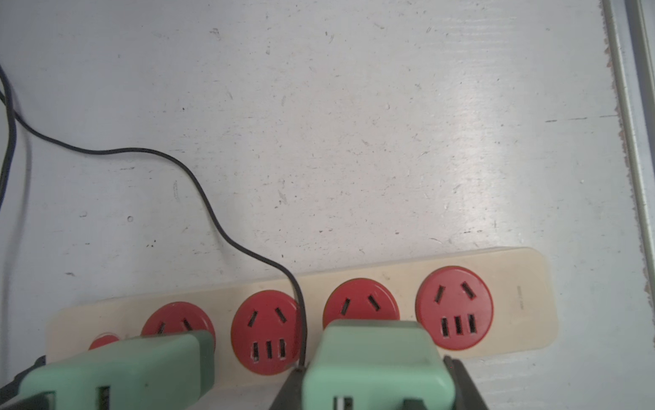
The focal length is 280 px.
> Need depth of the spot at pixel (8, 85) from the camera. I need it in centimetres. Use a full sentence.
Along the camera's viewing axis, the spot at pixel (8, 85) is 19.8 centimetres out.
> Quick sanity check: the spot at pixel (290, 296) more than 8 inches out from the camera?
No
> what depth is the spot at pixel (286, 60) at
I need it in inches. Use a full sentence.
Seen from the camera, the spot at pixel (286, 60) lies at a depth of 7.1 inches.
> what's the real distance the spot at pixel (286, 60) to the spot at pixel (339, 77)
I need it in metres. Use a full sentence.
The straight-line distance between the spot at pixel (286, 60) and the spot at pixel (339, 77) is 0.036 metres.
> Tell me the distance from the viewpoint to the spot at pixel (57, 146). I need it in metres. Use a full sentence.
The z-distance from the camera to the spot at pixel (57, 146) is 0.191 metres.
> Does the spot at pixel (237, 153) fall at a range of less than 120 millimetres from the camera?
No
